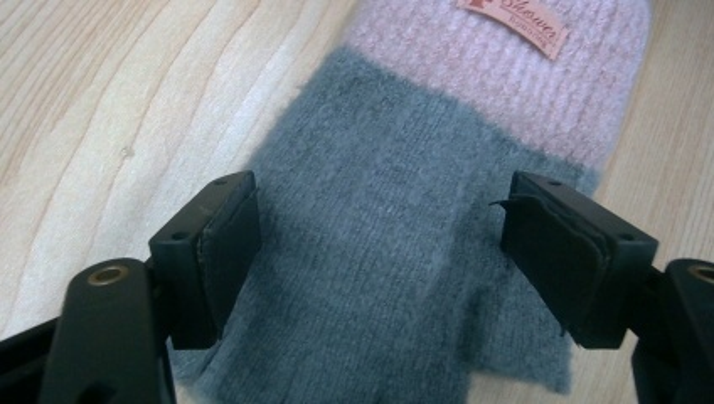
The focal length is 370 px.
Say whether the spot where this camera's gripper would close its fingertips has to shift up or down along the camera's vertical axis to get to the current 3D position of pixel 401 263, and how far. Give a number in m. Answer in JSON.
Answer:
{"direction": "down", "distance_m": 0.021}

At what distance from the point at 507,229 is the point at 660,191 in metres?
0.081

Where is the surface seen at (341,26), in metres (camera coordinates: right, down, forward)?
(-0.006, -0.067, 0.137)

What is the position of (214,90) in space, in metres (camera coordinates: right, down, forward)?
(-0.050, -0.039, 0.127)

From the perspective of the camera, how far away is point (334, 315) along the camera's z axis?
0.097 m

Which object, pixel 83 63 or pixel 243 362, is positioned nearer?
pixel 243 362

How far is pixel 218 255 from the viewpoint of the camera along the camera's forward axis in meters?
0.073

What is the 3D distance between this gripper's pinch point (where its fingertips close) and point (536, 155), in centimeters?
5.0

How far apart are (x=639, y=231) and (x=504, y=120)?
0.053 m

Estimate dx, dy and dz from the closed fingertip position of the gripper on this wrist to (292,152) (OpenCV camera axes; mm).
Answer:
(-24, -10, 1)

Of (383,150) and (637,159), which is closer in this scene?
(383,150)

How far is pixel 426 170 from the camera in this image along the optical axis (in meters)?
0.105

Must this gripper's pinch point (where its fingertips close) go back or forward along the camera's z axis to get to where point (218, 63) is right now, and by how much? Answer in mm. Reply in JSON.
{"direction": "forward", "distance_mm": 21}

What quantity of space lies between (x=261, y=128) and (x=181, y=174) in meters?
0.030

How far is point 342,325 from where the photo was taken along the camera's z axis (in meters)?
0.097

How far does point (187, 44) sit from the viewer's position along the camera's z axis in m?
0.130

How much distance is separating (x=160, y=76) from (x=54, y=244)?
6.4 centimetres

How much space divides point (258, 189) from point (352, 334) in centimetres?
4.8

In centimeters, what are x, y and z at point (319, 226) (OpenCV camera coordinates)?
(-1.1, 0.7, 10.1)

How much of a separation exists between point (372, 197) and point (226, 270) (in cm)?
4.4

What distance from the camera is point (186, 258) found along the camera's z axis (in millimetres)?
66

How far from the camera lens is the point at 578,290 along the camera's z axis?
7.2cm

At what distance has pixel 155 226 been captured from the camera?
0.377 feet

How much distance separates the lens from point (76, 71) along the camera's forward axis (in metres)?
0.124
